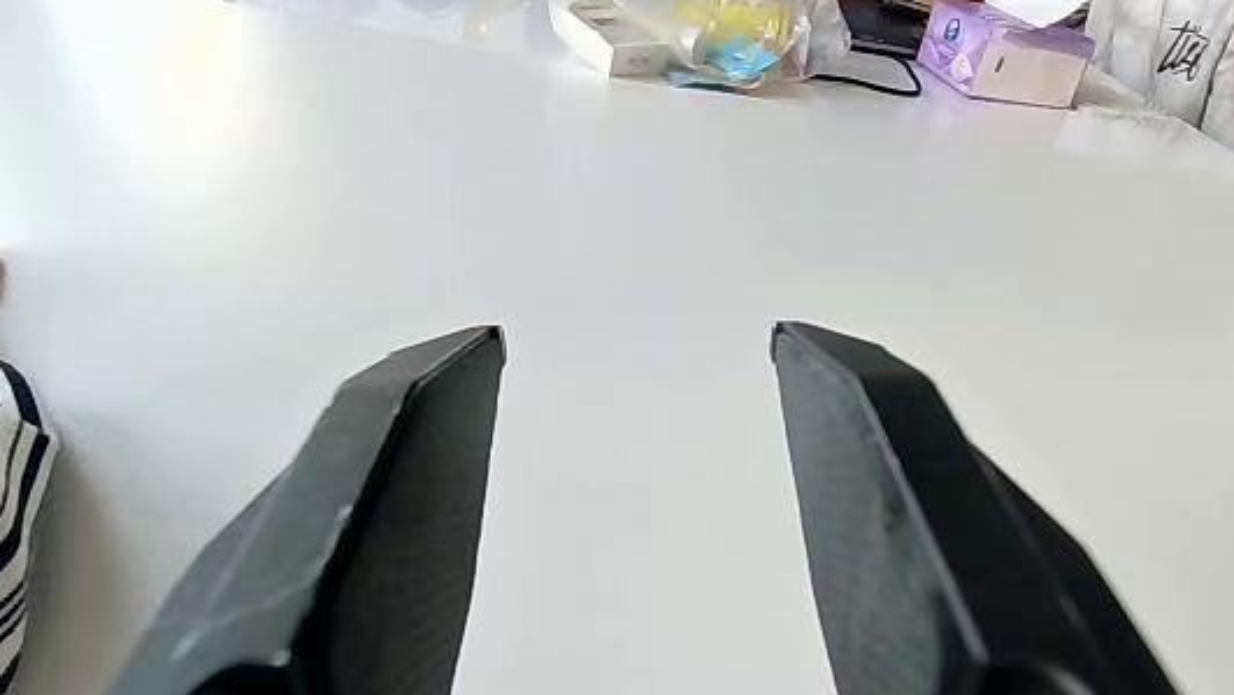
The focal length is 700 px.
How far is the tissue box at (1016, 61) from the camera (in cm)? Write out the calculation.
Real span ≈ 14.8 cm
Edge pixels: (927, 36), (1079, 79)
Span in pixels = √((1079 - 927)² + (79 - 36)²) = 158 px
Depth = focal length × real span / span in pixels = 700 × 14.8 / 158 = 65.6 cm
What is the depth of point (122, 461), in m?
0.18
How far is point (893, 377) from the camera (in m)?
0.07
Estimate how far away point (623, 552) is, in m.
0.18
